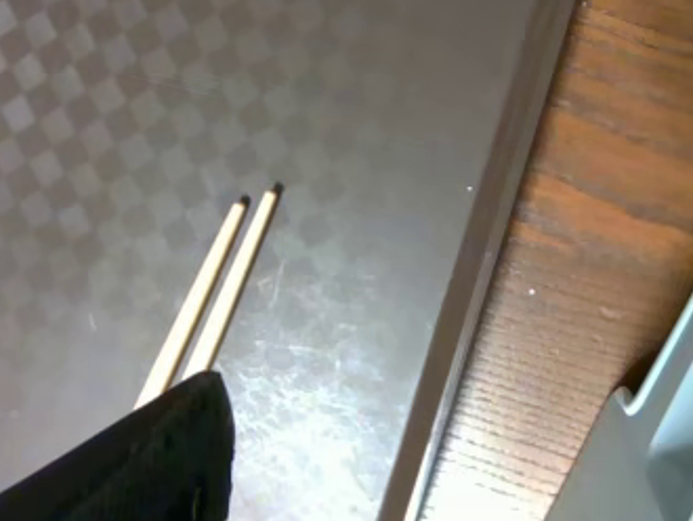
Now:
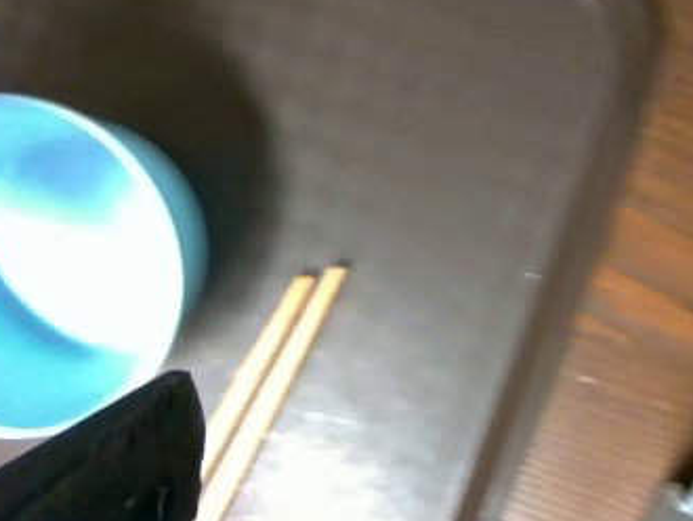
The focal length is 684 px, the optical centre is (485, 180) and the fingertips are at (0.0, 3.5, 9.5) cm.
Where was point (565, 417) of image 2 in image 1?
[512, 330]
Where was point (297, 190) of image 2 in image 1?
[226, 115]
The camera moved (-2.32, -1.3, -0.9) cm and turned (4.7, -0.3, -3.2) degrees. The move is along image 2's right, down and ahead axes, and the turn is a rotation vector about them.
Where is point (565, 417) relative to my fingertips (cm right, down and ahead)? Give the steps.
Same point in image 1: (512, 330)
Lens distortion: small
Corrected for the turn = (512, 330) rotated by (-4.7, 0.3, 3.2) degrees = (506, 391)
Disparity in x = 506 - 565 = -59 px
Pixels from centre = 506 - 485 = 21 px
Depth = (focal length * move right - pixels from centre * move ahead) / disparity = (684 * (-2.32) - 21 * (-0.9)) / (-59) = (-1586.88 - (-18.9)) / (-59) = -1567.98 / (-59) = 26.6 cm
Right of the camera = (x - centre x) * depth / focal length = (565 - 485) * 26.6 / 684 = 3.1 cm
Down from the camera = (y - centre y) * depth / focal length = (417 - 180) * 26.6 / 684 = 9.2 cm
From the fingertips = (right, down, depth) - fingertips = (3.1, 9.2, 26.6) - (0.0, 3.5, 9.5) = (3.1, 5.7, 17.1) cm
Would closing now pinch that exact spot? no
